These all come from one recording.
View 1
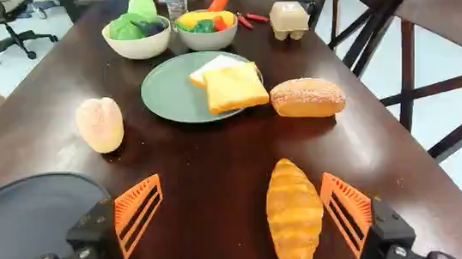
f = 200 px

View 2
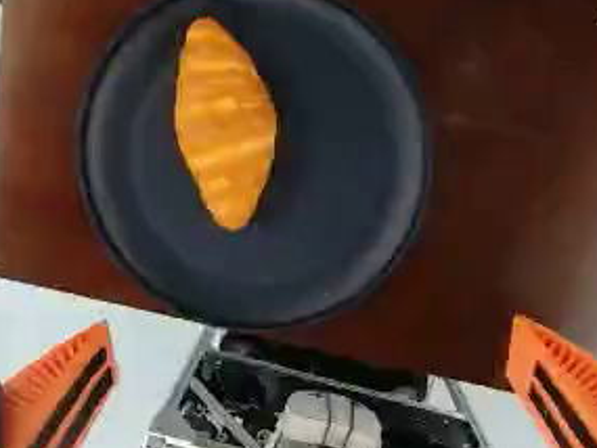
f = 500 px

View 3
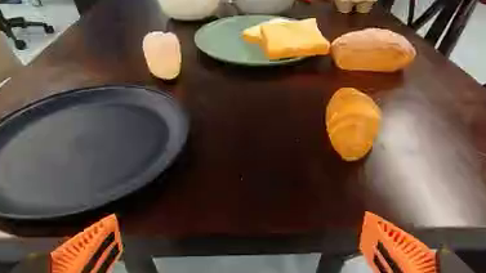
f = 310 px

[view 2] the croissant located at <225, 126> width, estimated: 6.8 cm
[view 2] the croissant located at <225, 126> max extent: 13.3 cm
